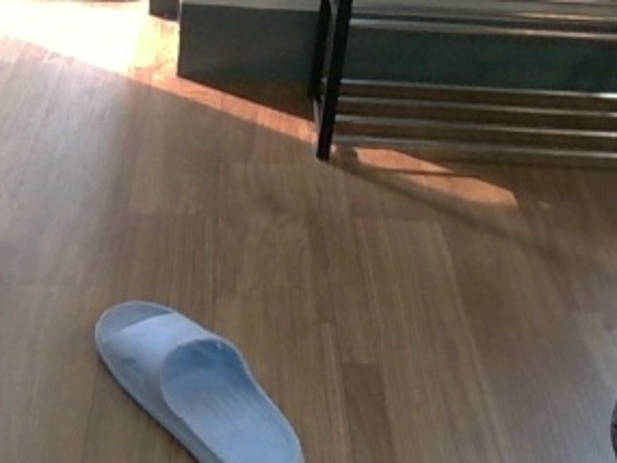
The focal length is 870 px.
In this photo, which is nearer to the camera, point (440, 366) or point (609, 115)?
point (440, 366)

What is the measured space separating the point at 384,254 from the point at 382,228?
5.7 centimetres

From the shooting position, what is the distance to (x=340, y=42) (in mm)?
1135

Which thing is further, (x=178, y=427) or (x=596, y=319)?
(x=596, y=319)

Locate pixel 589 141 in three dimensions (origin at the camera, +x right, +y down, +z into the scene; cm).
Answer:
(39.2, -12.8, 129.2)

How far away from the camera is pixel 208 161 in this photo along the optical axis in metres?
1.132

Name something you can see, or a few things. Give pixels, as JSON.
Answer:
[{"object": "rack", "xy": [546, 7]}]

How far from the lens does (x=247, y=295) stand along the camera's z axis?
0.900 metres

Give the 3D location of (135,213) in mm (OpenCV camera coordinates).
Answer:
(-205, -22, 1009)

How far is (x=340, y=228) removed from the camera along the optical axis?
102.8 cm

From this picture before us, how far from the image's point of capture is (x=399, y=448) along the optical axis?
0.756 metres

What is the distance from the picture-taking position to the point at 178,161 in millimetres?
1124

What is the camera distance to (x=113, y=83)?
1.311 m

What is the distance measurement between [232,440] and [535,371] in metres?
0.310

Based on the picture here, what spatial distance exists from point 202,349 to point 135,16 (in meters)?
0.972

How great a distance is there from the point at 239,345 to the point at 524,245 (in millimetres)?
383

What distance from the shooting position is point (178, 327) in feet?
2.591

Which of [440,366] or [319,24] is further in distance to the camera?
[319,24]
